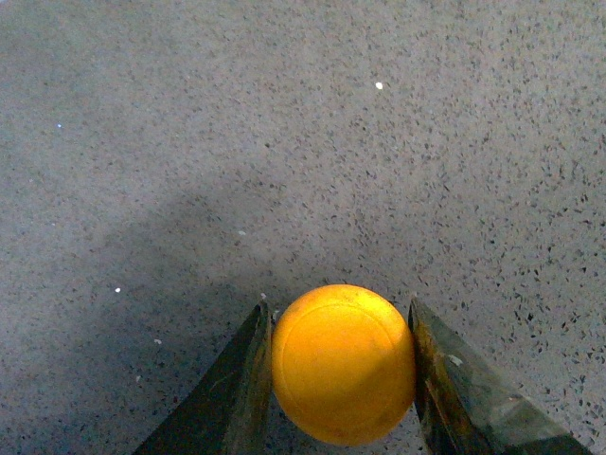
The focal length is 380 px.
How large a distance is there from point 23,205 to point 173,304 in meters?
0.140

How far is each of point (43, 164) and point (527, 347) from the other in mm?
305

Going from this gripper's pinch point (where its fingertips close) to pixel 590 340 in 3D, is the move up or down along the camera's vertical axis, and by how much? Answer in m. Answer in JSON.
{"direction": "down", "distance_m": 0.021}

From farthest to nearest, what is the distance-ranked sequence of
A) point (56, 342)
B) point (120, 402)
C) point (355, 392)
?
point (56, 342), point (120, 402), point (355, 392)

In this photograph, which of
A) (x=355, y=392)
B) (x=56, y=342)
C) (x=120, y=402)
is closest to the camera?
(x=355, y=392)

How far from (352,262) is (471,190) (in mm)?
67

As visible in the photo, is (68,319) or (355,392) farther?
(68,319)

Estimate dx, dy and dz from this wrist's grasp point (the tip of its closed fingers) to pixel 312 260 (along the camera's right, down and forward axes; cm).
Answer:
(-0.4, -0.8, 8.6)

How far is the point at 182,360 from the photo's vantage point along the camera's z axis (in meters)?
0.184

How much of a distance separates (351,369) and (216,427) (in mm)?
35

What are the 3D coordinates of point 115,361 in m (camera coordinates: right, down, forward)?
(-0.096, 0.066, 0.193)

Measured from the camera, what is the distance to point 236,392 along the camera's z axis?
6.9 centimetres

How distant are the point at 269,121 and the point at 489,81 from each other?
0.408ft

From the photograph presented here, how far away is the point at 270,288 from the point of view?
0.187 m

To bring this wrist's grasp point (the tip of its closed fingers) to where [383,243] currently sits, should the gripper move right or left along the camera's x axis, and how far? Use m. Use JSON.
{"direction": "right", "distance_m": 0.030}

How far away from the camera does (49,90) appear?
0.289 m

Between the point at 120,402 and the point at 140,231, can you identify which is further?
the point at 140,231

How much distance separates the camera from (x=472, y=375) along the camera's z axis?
0.068 metres

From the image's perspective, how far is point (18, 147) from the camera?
0.271 metres

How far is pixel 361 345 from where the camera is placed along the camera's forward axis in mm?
87

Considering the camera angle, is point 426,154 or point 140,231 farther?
point 140,231

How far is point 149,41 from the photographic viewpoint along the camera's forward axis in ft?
0.939

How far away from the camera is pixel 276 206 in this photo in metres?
0.205

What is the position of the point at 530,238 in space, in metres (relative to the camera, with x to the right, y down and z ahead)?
(0.102, 0.002, 0.167)

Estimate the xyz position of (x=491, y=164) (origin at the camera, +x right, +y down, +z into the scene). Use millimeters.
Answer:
(93, -34, 185)

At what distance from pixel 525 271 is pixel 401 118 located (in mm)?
101

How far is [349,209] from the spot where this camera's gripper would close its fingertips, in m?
0.099
